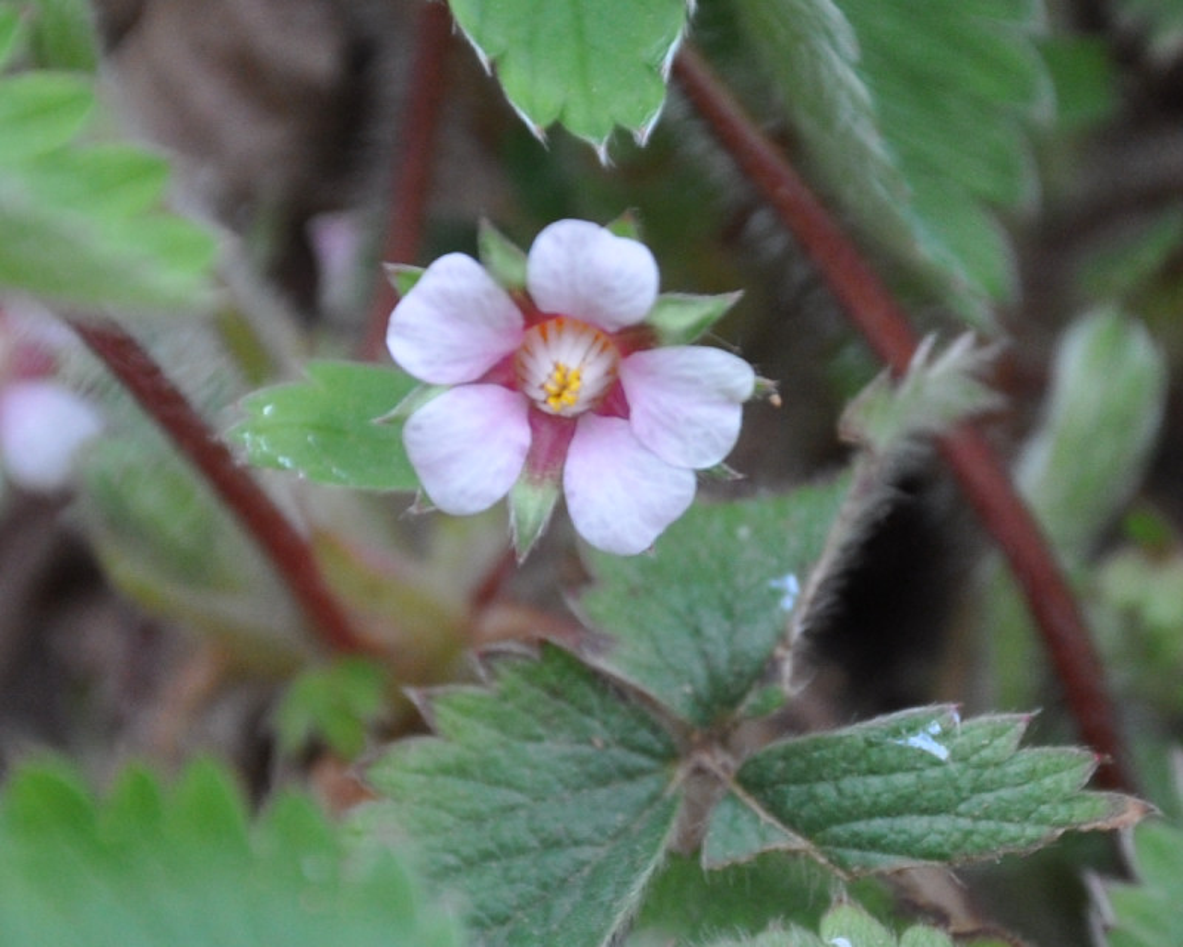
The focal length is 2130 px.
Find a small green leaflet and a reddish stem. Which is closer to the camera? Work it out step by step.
Small green leaflet: pixel (911, 793), depth ≈ 8.4 cm
Reddish stem: pixel (953, 444), depth ≈ 10.7 cm
Comparison: 8.4 < 10.7
Closer: small green leaflet
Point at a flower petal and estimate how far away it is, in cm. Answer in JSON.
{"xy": [621, 487], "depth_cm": 8.0}
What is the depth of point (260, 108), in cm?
14.4
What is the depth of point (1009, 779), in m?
0.084
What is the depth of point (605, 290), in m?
0.079
